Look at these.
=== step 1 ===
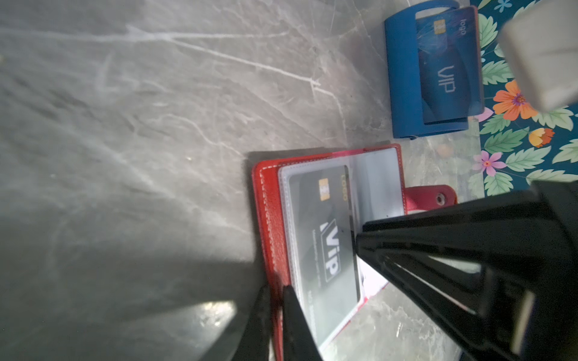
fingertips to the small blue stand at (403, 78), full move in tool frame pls 11.9 cm to the right, 8.4 cm up, 14.4 cm forward.
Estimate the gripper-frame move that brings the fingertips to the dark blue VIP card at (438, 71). 14.5 cm to the right, 9.0 cm up, 13.8 cm forward.
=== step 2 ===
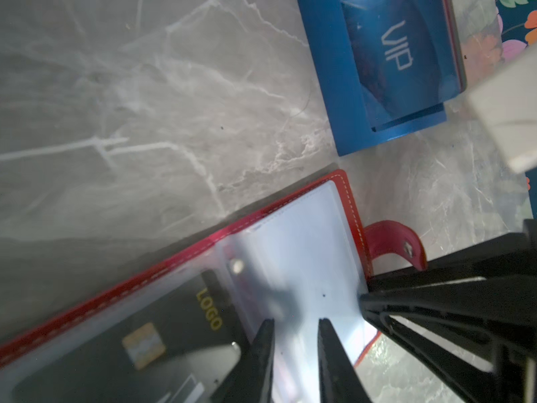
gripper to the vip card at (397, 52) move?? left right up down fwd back 5.5 cm to the right, 10.2 cm up, 8.0 cm forward.
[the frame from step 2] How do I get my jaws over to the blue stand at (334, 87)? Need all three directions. 2.3 cm to the right, 8.5 cm up, 8.5 cm forward.
